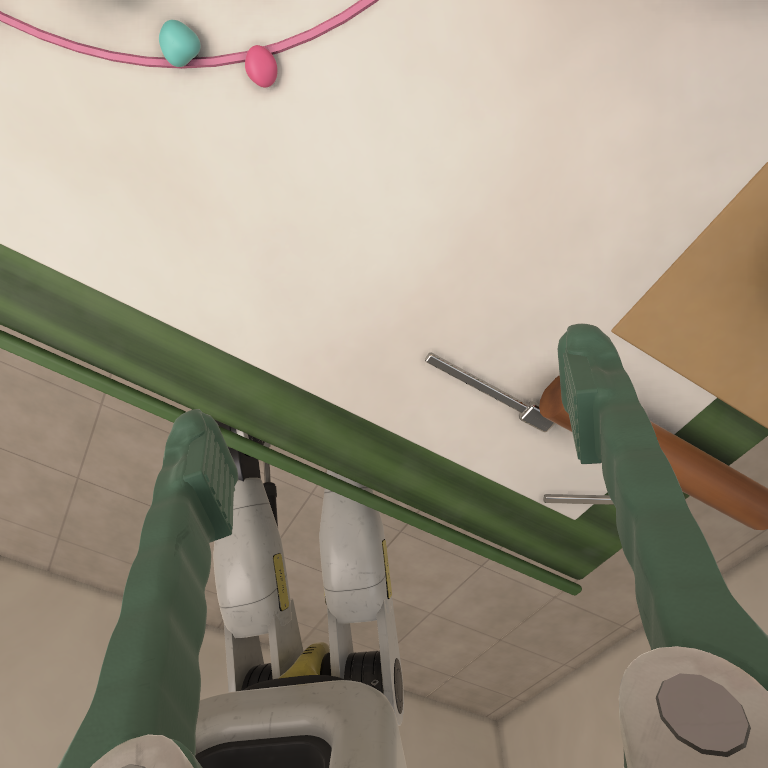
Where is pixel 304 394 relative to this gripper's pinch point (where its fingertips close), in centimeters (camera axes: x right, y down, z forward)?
(-9.2, 0.4, 37.5)

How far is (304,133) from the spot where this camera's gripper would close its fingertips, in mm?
327

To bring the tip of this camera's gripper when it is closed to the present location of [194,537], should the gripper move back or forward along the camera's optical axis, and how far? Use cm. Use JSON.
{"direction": "back", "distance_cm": 4.7}

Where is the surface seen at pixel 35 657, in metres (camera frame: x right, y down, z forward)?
(-1.239, 0.973, 1.722)

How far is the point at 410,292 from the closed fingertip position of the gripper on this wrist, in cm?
32.1

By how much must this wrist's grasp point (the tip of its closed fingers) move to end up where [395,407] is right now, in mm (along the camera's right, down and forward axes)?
(11, 19, 378)

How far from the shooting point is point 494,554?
66.9cm

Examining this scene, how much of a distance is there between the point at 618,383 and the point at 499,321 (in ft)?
1.22

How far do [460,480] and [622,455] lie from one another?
0.52 metres

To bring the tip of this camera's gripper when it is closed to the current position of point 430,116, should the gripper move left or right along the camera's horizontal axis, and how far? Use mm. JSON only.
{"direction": "right", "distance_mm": 37}

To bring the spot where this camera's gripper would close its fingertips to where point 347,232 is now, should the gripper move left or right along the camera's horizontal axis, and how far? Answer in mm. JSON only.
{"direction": "left", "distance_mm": 36}

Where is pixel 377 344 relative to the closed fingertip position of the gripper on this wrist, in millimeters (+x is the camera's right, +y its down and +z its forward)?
(-9, -50, 336)

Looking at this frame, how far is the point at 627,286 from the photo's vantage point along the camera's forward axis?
0.47 meters

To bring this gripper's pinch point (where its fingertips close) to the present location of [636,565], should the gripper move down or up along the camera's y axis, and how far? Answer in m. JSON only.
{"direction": "down", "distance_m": 0.026}

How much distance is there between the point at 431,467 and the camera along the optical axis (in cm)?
60.4

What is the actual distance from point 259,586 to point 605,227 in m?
0.71

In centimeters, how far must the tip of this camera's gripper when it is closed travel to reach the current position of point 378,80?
32.7

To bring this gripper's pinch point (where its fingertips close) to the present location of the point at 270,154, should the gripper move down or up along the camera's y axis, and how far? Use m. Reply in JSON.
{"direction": "up", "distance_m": 0.206}

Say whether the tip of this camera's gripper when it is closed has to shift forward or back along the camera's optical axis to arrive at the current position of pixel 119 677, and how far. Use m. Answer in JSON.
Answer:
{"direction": "back", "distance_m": 0.091}

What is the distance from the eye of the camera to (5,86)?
39.7 cm
